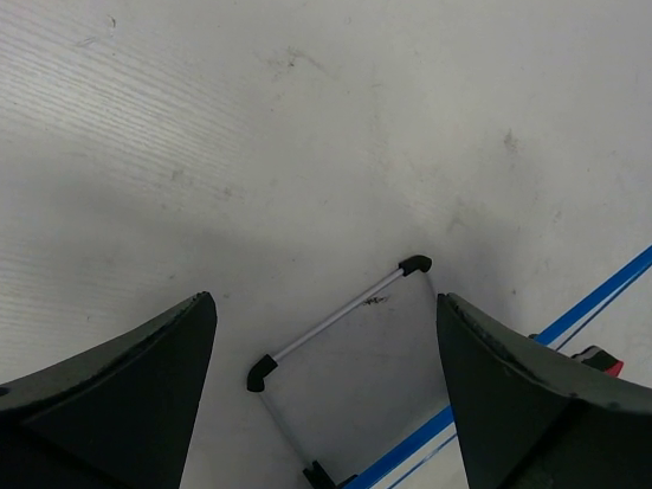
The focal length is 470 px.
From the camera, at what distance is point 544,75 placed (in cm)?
37.4

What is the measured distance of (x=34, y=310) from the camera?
0.795ft

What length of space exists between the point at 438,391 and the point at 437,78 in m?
0.248

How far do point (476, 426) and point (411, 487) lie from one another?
0.331 m

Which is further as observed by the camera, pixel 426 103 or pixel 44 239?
pixel 426 103

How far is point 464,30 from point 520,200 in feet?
0.476

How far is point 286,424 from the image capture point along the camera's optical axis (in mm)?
324

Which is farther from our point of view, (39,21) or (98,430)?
(39,21)

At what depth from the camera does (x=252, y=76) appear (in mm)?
270

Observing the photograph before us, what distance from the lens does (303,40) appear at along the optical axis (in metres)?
0.279

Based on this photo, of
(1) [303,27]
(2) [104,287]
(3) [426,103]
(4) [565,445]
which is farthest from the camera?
(3) [426,103]

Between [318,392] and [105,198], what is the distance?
0.624 ft

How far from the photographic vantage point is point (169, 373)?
11.2cm

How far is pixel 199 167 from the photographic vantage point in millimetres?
266

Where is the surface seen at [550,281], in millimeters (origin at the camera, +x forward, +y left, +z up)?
(426, -210, -34)

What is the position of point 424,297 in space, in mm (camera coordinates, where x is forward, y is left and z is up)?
(359, -76, -41)

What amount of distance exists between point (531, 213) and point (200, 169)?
282 mm

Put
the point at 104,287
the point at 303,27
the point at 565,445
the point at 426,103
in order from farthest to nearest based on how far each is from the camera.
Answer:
the point at 426,103
the point at 303,27
the point at 104,287
the point at 565,445

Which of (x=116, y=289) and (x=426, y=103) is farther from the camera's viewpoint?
(x=426, y=103)

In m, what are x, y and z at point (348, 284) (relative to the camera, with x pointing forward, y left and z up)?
(0.325, -0.016, -0.028)

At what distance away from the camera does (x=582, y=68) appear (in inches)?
15.45

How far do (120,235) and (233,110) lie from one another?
93 mm

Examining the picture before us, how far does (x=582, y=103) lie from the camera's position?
0.401 meters
